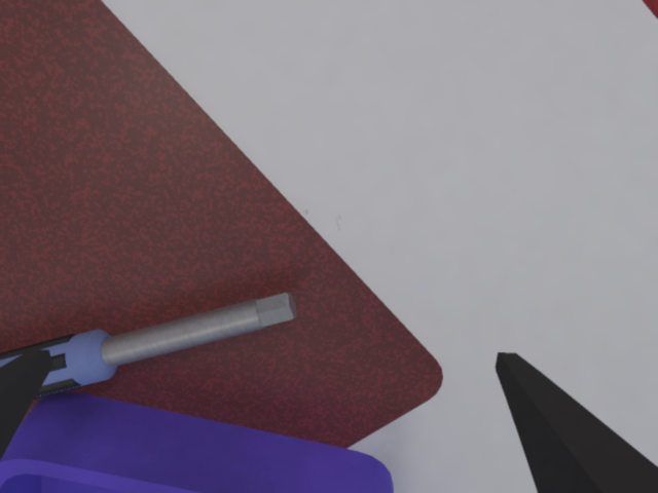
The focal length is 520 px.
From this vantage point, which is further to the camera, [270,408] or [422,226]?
[270,408]

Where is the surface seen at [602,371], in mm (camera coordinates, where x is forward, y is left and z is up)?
(177, -93, -42)

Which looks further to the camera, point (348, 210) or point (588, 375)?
point (588, 375)

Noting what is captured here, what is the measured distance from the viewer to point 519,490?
20.4cm

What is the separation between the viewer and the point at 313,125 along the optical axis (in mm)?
144

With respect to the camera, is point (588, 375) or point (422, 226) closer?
point (422, 226)

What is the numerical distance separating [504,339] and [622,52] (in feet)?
0.298

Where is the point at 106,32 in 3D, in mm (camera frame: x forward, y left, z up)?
(134, 57, 55)

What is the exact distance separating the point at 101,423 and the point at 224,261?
7.3 centimetres

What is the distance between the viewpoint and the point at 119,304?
170 millimetres

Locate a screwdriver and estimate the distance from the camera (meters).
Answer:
(108, 352), 0.163 meters

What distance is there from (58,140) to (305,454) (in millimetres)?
132

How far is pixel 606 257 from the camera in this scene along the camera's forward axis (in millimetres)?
159

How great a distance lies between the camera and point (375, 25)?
132 millimetres

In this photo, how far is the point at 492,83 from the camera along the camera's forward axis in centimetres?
13.7

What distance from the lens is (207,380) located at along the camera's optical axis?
7.22 inches

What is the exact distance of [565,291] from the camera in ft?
0.538

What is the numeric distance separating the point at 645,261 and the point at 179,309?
146 millimetres
